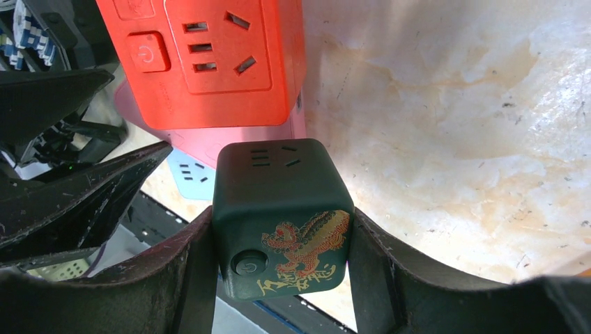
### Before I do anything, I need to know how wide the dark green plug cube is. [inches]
The dark green plug cube: about 2.1 inches.

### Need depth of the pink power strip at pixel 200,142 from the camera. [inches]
The depth is 7.6 inches.

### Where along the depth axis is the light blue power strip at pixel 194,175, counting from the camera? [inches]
Depth: 9.8 inches.

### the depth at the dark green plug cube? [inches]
4.4 inches or so.

